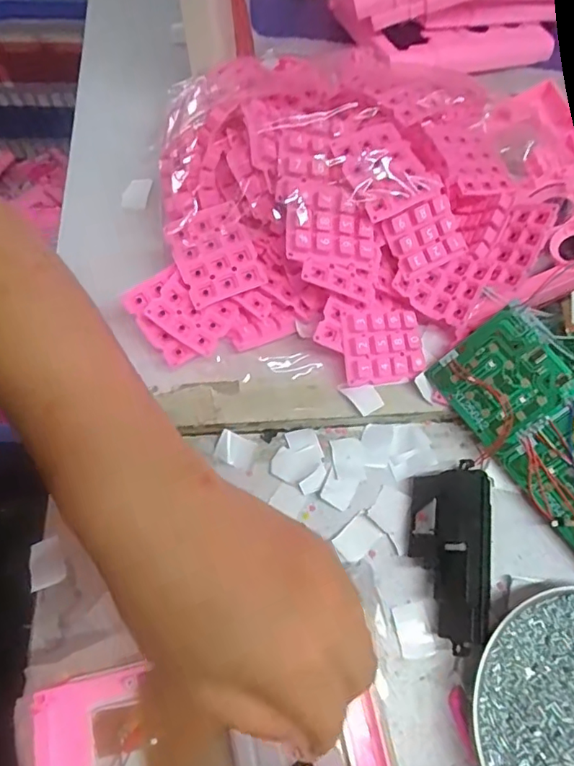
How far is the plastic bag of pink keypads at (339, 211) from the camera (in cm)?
37.0
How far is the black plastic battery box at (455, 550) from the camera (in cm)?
31.7
